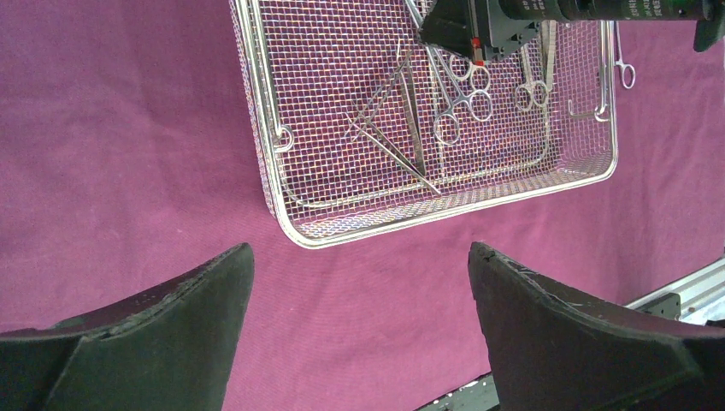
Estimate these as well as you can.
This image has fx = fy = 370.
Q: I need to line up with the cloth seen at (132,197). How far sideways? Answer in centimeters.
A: left 15.7cm
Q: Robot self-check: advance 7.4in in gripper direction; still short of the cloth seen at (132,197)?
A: no
